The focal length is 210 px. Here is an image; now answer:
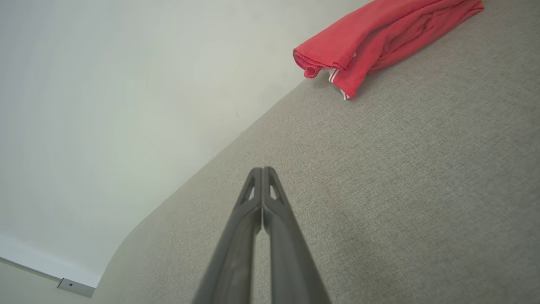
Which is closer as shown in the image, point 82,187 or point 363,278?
point 363,278

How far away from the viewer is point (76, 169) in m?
0.69

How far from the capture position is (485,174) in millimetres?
132

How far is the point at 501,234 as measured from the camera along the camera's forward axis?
4.44 inches

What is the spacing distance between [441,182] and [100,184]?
0.94 meters

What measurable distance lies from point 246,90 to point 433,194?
556 millimetres

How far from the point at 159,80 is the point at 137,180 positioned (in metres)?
0.37

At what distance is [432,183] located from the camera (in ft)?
0.49

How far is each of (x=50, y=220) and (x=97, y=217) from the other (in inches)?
7.80

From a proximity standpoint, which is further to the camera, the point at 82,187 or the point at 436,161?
the point at 82,187

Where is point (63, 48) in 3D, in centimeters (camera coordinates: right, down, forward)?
(-53.5, -31.0, 50.6)

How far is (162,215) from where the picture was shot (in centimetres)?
47.7

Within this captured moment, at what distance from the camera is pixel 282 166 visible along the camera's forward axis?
27.4 centimetres

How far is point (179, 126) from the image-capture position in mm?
646

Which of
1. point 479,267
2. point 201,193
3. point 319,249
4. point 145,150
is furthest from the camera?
point 145,150

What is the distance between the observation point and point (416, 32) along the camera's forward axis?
22.9 centimetres

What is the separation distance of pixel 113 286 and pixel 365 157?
1.721 feet

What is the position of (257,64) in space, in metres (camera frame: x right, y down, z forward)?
(-0.036, -0.288, 0.573)

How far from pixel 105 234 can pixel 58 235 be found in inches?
7.94

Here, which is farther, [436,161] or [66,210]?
[66,210]

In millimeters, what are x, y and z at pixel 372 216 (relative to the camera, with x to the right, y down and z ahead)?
(80, 38, 164)

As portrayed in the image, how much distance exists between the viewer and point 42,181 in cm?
70.2

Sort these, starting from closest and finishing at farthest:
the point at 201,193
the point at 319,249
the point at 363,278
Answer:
the point at 363,278
the point at 319,249
the point at 201,193
